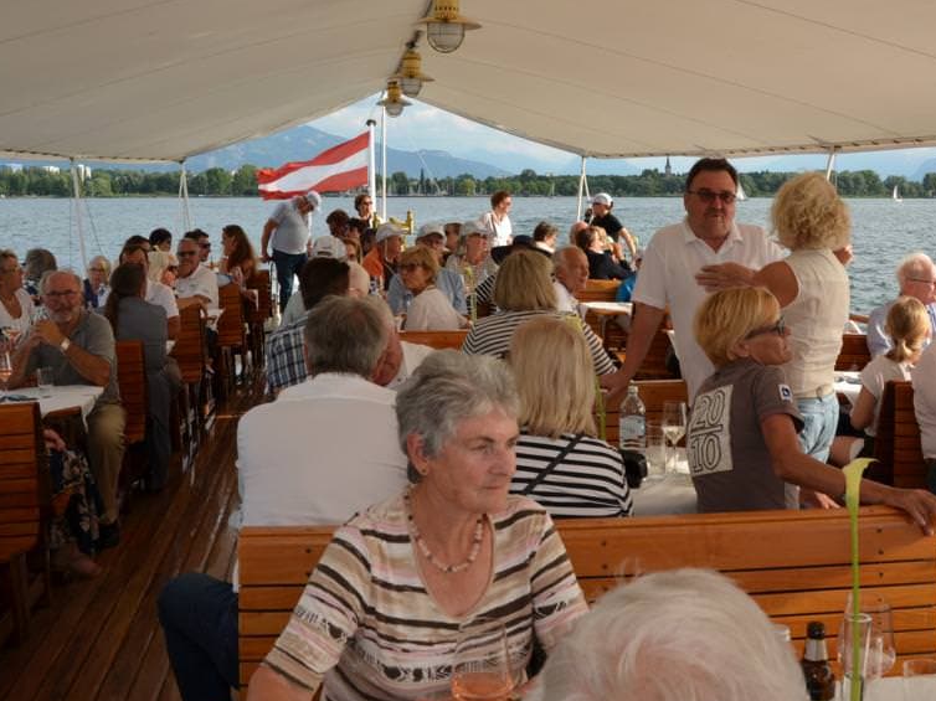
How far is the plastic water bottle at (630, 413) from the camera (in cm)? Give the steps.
Edge pixels: (632, 383), (632, 450)
Real size ≈ 23.5 cm
Size in the image = 450 − 383 = 67 px
Focal length ≈ 1070 px
Distance = focal length × real size ÷ size in the image = 1070 × 23.5 ÷ 67 = 375.3 cm
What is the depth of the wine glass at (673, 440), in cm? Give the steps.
Edge pixels: (675, 401), (673, 472)
Real size ≈ 25.0 cm
Size in the image = √((675 − 673)² + (472 − 401)²) = 71 px
Distance = focal length × real size ÷ size in the image = 1070 × 25.0 ÷ 71 = 376.8 cm
